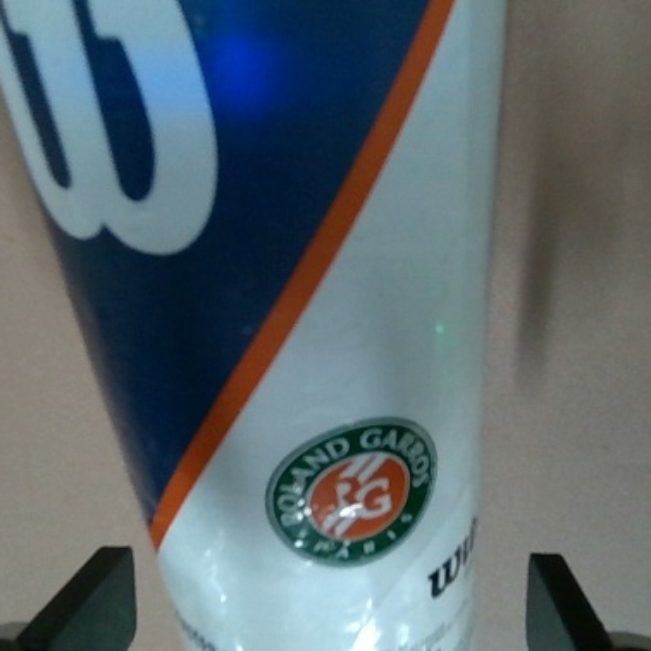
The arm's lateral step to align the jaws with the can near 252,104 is 0.002 m left.
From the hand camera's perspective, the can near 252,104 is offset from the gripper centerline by 0.095 m up.
